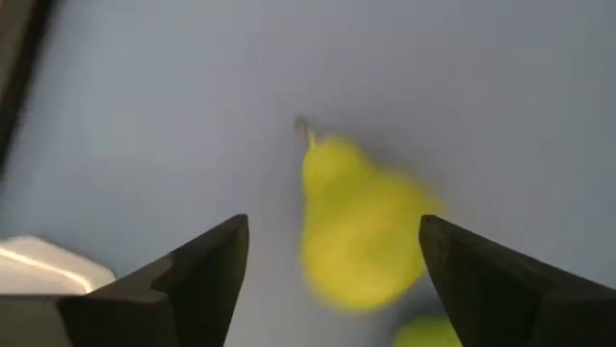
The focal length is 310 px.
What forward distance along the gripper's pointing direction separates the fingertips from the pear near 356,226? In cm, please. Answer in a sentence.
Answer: In the gripper's forward direction, the gap from the tips to the pear near 356,226 measures 3.0 centimetres.
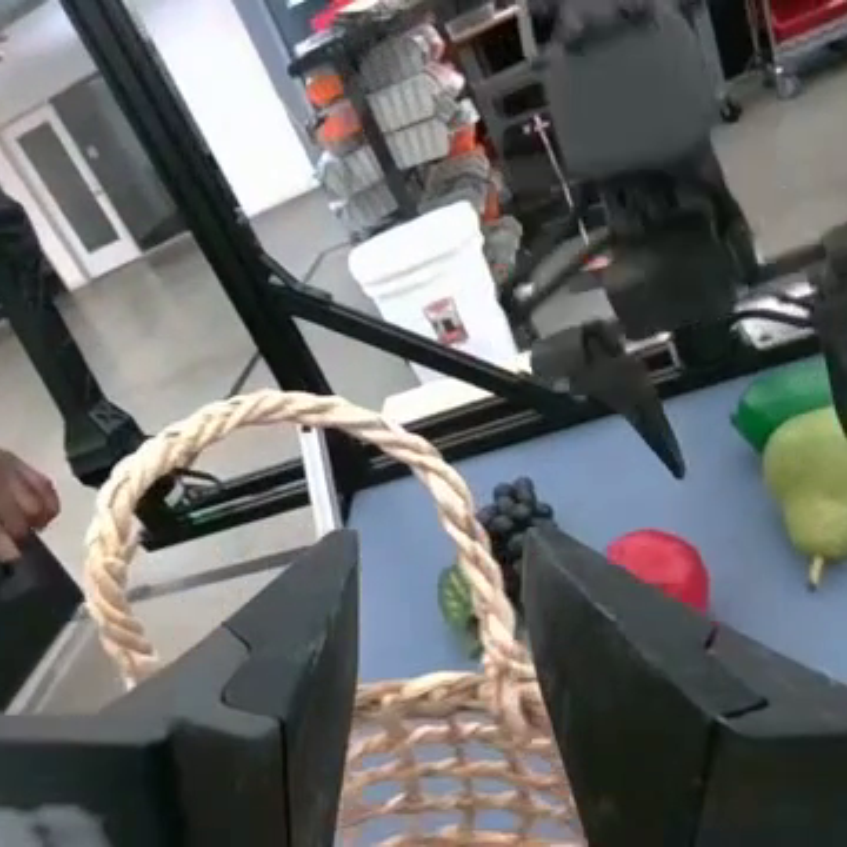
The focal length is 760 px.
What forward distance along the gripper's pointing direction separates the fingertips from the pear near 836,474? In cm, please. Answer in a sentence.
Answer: In the gripper's forward direction, the gap from the tips to the pear near 836,474 measures 31.4 centimetres.
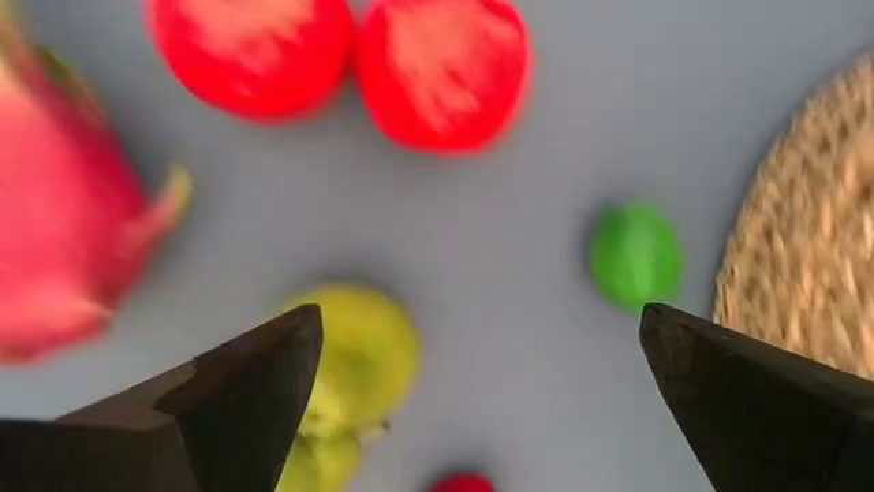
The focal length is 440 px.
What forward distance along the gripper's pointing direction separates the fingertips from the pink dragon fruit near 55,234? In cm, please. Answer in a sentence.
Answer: In the gripper's forward direction, the gap from the tips to the pink dragon fruit near 55,234 measures 5.5 centimetres.
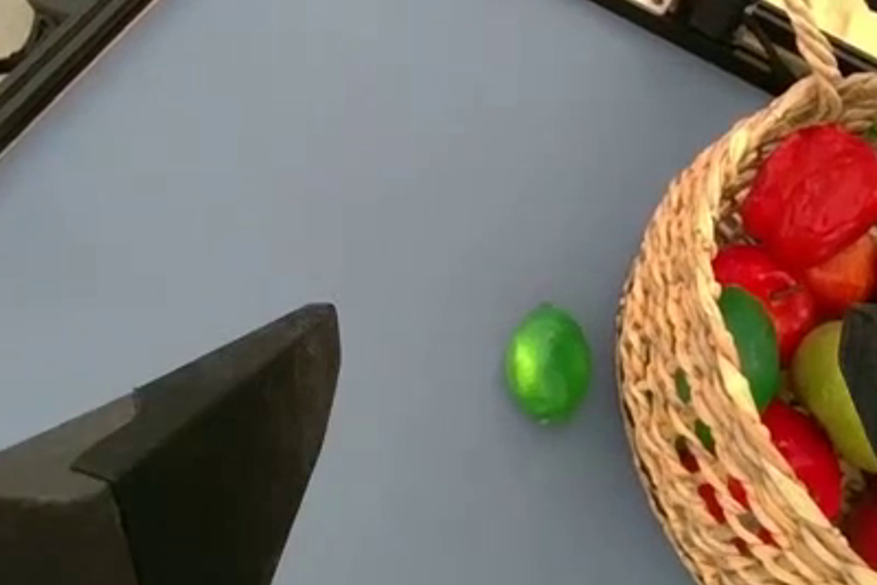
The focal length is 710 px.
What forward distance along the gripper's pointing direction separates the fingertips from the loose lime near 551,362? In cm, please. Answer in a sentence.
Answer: In the gripper's forward direction, the gap from the tips to the loose lime near 551,362 measures 25.7 centimetres.
